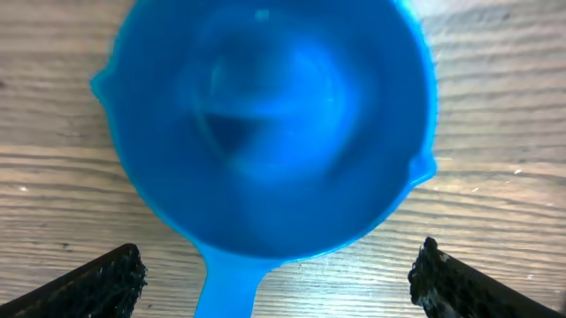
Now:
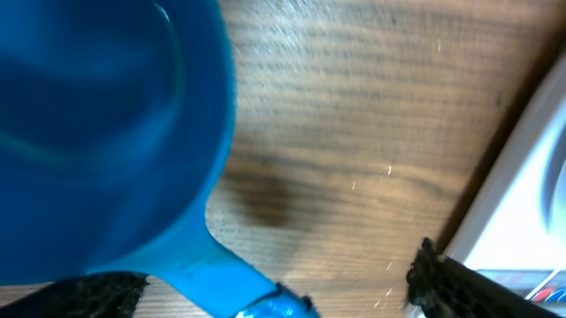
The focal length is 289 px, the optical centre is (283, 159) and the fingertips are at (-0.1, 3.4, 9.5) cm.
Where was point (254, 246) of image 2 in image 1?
[376, 250]
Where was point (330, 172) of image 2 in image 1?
[448, 175]
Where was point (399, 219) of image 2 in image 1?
[537, 222]
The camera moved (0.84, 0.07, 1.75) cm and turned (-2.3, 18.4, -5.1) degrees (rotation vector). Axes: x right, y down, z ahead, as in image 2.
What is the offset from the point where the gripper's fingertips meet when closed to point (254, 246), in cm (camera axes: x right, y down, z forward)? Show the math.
Match in image 1: (376, 250)
Lens distortion: small
Without the rotation = (376, 250) rotated by (2.3, -18.4, 5.1) degrees = (272, 237)
Shift in x = 272 − 254 = 18 px
Pixels from centre = 272 − 283 = -11 px
Depth = (focal length × move right − pixels from centre × move ahead) / shift = (289 × 0.84 − (-11) × 1.75) / 18 = (242.76 − (-19.25)) / 18 = 262.01 / 18 = 14.6 cm
Right of the camera = (x − centre x) × depth / focal length = (254 − 283) × 14.6 / 289 = -1.5 cm
Down from the camera = (y − centre y) × depth / focal length = (246 − 159) × 14.6 / 289 = 4.4 cm
From the fingertips = (right, down, depth) − fingertips = (-1.5, 4.4, 14.6) − (-0.1, 3.4, 9.5) = (-1.4, 1.0, 5.1) cm
Is that point where the fingertips would close? no
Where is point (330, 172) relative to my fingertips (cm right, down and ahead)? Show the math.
Match in image 1: (448, 175)
Lens distortion: small
Without the rotation = (448, 175) rotated by (2.3, -18.4, 5.1) degrees = (339, 171)
Shift in x = 339 − 330 = 9 px, too small to triangulate
Depth ≈ 13.0 cm
Right of the camera = (x − centre x) × depth / focal length = (330 − 283) × 13.0 / 289 = 2.1 cm
Down from the camera = (y − centre y) × depth / focal length = (172 − 159) × 13.0 / 289 = 0.6 cm
From the fingertips = (right, down, depth) − fingertips = (2.1, 0.6, 13.0) − (-0.1, 3.4, 9.5) = (2.2, -2.8, 3.5) cm
Is that point where the fingertips would close? no
